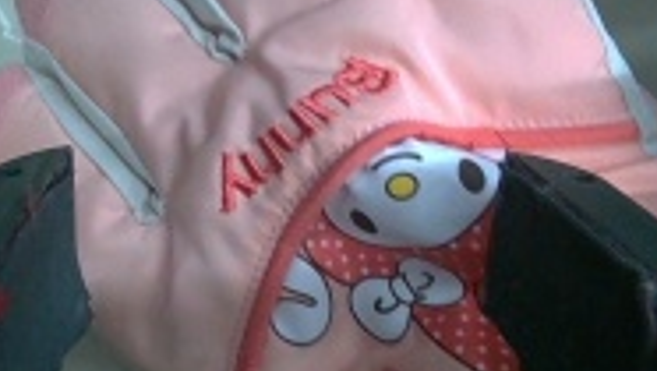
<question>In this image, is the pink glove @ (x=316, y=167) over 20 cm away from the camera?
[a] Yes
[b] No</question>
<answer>b</answer>
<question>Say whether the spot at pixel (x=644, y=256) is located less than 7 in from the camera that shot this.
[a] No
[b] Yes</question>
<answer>b</answer>
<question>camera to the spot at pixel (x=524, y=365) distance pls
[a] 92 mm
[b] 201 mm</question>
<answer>a</answer>
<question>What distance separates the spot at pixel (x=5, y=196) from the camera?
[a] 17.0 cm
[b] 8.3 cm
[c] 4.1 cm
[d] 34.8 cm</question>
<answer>b</answer>
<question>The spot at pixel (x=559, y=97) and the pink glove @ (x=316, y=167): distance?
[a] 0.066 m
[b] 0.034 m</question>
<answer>b</answer>
